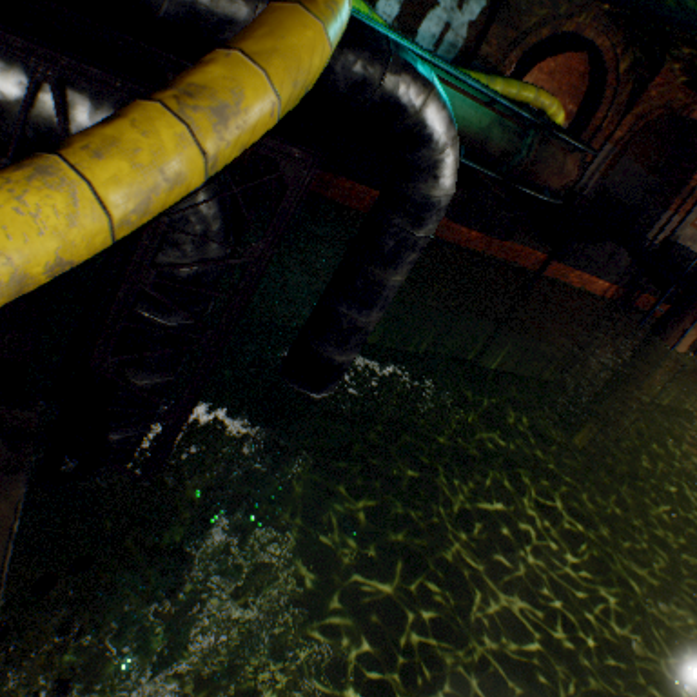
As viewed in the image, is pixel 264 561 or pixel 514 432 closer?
pixel 264 561

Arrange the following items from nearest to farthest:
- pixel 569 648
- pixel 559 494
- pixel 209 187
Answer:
pixel 209 187, pixel 569 648, pixel 559 494

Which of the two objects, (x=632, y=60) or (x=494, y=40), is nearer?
(x=494, y=40)

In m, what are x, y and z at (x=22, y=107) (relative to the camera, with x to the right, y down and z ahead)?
(-1.46, -1.10, 2.61)

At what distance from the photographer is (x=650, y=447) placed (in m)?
18.8

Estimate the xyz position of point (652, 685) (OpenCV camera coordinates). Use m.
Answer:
(5.50, 5.92, 11.05)

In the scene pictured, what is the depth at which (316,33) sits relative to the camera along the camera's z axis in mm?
2719

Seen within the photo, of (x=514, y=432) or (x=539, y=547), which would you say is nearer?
(x=539, y=547)

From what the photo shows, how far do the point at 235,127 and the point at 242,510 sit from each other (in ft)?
17.3

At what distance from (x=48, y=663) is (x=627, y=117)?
50.7 ft

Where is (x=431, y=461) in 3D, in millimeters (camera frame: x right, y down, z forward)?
(1850, 2359, 13075)

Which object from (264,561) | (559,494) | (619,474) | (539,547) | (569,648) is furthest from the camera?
(619,474)

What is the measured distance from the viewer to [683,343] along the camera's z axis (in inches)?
571

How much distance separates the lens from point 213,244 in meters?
3.45

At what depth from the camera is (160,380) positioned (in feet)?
13.1

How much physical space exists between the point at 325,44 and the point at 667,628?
46.1 feet

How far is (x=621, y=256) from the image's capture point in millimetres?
14363

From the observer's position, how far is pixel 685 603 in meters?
13.9

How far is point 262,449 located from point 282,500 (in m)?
4.39

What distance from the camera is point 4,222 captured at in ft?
6.40

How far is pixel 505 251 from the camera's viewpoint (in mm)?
13380

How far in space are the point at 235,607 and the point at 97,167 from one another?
787cm

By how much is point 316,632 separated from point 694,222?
16875mm
